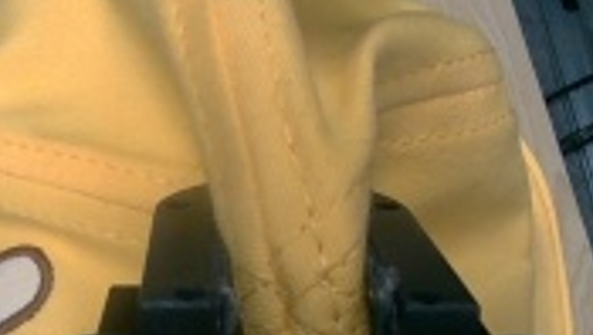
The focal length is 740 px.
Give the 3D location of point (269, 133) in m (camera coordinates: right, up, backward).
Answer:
(-0.003, 0.004, -0.084)

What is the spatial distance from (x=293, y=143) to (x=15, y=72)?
0.204 feet

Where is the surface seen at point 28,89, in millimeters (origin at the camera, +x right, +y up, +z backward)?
(-45, 13, -121)

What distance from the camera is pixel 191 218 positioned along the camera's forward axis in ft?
0.316

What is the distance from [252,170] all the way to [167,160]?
3.7 cm

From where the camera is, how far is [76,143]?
119 millimetres

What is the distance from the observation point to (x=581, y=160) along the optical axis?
4.566ft

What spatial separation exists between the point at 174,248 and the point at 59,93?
4.7 centimetres

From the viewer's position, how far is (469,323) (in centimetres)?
7.9

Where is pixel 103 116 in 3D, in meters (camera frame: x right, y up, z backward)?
(-0.032, 0.008, -0.119)

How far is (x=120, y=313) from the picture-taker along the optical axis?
82 millimetres

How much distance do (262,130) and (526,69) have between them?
546 mm

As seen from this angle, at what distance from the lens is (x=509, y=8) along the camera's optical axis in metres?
0.612

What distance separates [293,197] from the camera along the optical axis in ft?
0.276

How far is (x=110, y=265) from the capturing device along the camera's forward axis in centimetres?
11.5

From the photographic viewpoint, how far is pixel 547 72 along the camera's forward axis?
145.0 cm
